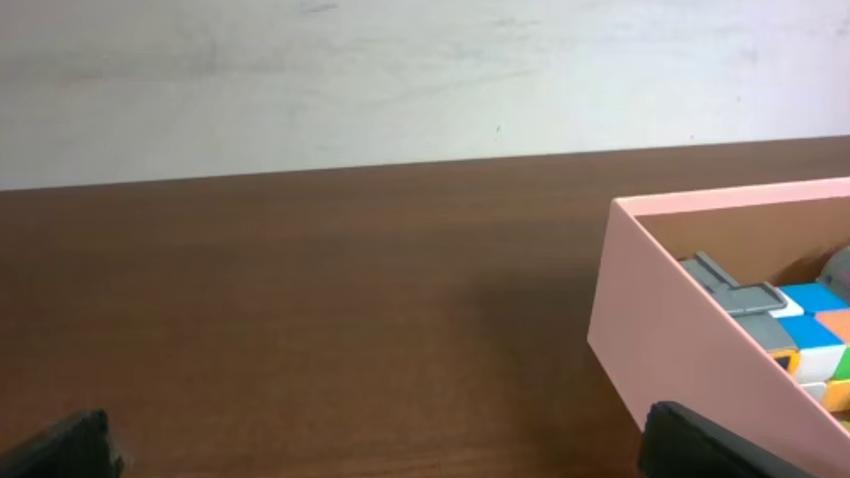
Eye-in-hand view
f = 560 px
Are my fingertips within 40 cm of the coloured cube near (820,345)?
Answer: yep
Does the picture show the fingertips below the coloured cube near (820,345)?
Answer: yep
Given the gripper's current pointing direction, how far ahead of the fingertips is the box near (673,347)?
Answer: 141 mm
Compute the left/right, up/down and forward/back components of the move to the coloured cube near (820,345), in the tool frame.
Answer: right 215 mm; down 94 mm; forward 149 mm
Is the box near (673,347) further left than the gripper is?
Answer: nope
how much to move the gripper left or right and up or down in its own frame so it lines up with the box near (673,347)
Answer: right 137 mm; down 89 mm
